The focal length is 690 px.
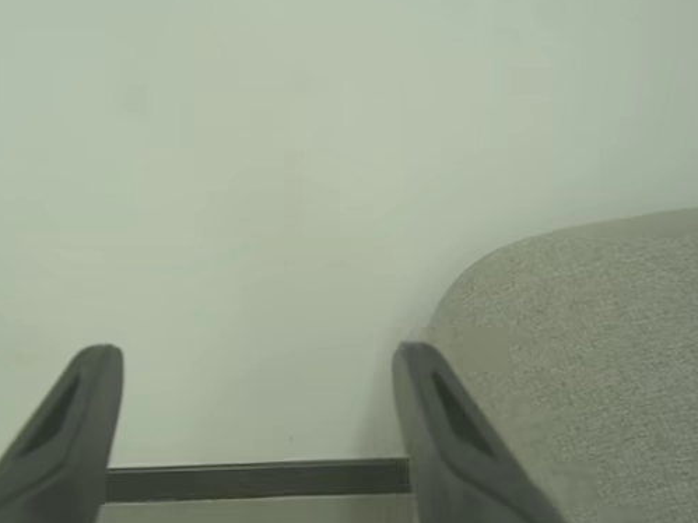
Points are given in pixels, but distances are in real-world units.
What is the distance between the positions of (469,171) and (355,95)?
3.84 inches

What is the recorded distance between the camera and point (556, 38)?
0.458m

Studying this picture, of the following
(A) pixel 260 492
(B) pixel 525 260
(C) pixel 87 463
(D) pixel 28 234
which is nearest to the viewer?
(C) pixel 87 463

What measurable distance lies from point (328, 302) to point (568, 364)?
266 millimetres

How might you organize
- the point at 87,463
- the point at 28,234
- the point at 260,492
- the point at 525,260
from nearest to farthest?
the point at 87,463, the point at 525,260, the point at 28,234, the point at 260,492

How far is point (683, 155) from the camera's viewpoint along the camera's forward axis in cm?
49.4

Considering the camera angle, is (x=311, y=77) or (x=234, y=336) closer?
(x=311, y=77)

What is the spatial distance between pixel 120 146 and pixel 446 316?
0.271m

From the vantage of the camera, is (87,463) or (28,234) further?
(28,234)

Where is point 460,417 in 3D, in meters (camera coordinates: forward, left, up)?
(0.097, -0.016, -0.022)

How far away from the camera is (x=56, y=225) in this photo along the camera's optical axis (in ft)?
1.790

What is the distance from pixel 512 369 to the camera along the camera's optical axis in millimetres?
355

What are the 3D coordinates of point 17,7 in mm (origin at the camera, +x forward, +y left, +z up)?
(461, 224, 172)

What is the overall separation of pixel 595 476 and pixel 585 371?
63mm

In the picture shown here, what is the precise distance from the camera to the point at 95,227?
0.546 m

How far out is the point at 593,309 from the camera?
1.209 feet

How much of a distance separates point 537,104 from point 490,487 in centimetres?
43.2

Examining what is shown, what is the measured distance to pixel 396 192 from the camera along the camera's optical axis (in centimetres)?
52.0

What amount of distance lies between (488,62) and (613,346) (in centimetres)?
21.6

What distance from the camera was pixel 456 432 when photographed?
0.320 feet

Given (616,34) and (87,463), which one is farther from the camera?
(616,34)

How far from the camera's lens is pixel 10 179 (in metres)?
0.526

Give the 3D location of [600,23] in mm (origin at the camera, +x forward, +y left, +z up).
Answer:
(451, -153, 145)
